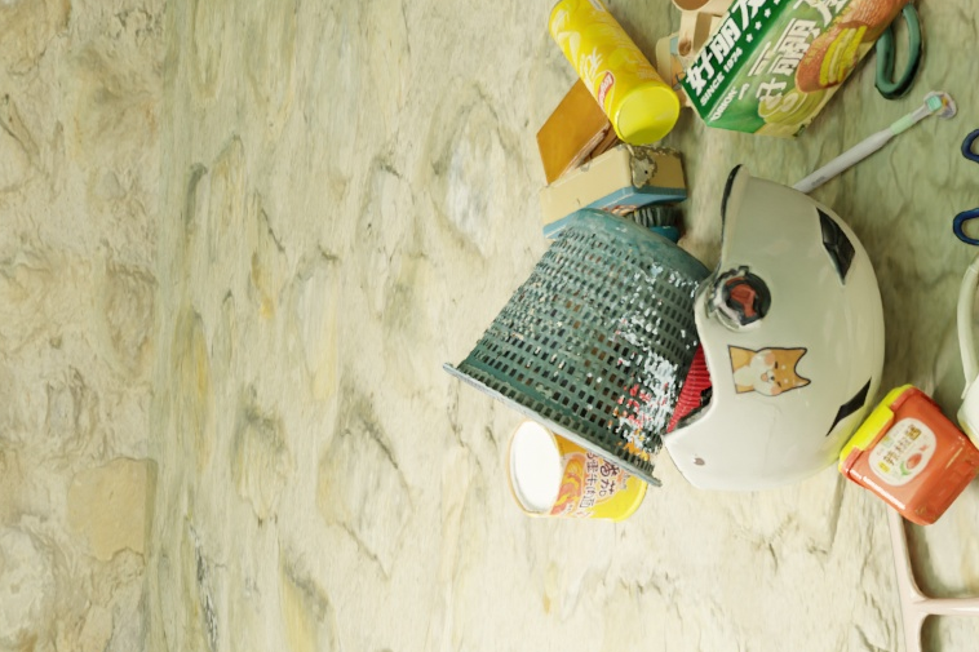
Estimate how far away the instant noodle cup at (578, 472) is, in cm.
129.7
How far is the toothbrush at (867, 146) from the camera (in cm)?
103.0
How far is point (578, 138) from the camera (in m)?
1.34
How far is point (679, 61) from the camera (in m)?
1.19
